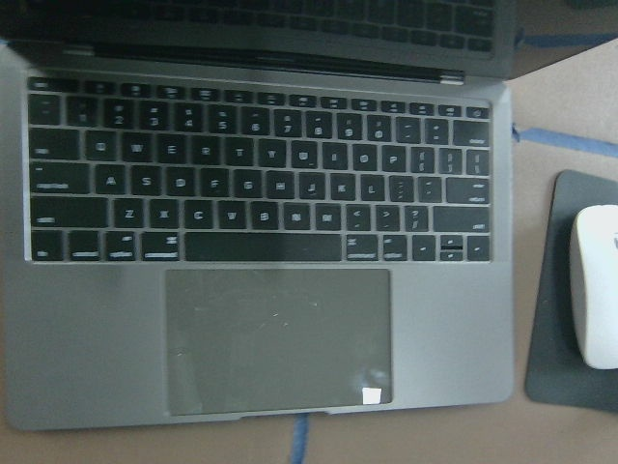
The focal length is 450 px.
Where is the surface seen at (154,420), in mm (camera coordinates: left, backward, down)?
(89, -258, 107)

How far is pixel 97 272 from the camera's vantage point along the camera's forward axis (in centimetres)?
25.2

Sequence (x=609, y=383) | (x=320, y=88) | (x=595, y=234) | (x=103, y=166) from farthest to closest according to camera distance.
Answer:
(x=609, y=383) > (x=595, y=234) > (x=320, y=88) > (x=103, y=166)

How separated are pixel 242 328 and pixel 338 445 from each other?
3.87 inches

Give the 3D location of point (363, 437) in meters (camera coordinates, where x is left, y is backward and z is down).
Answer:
(-0.035, -0.287, 0.130)

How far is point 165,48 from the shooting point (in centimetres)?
25.7

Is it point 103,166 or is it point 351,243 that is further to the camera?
point 351,243

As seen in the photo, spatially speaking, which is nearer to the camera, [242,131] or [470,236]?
[242,131]

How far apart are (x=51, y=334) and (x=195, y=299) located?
7.9 centimetres

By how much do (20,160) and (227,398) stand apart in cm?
17.6

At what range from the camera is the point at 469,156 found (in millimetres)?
293

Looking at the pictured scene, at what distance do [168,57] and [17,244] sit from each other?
0.438 ft

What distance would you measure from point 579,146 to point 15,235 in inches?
14.34

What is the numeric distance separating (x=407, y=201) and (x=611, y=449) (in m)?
0.238

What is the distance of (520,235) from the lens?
0.309m

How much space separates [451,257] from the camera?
0.292 m

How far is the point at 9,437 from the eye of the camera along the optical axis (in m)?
0.247

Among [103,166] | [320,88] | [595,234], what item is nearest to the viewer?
[103,166]

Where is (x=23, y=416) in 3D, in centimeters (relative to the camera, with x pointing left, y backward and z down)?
(15.7, -24.5, 10.0)

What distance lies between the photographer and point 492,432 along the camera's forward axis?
304 mm

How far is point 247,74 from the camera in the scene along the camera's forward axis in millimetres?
267

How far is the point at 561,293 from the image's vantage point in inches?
12.41

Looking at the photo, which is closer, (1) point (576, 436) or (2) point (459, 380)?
(2) point (459, 380)
